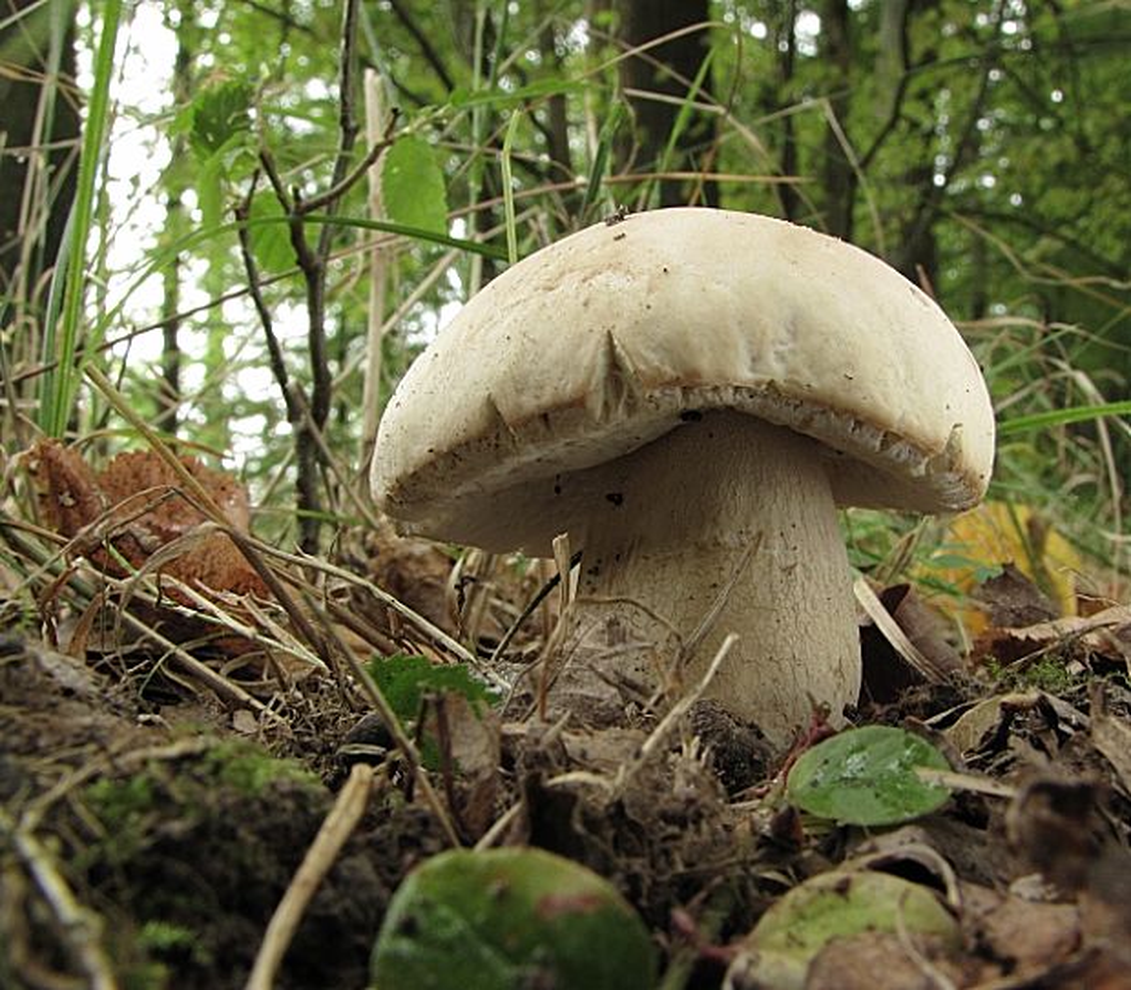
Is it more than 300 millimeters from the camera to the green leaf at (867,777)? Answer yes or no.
no
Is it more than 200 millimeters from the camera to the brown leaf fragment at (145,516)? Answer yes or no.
yes
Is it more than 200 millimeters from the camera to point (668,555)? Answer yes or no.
yes
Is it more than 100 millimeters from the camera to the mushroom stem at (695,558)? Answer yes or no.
yes
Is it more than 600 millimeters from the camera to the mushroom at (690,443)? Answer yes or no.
no
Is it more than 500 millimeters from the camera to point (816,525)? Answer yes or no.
no
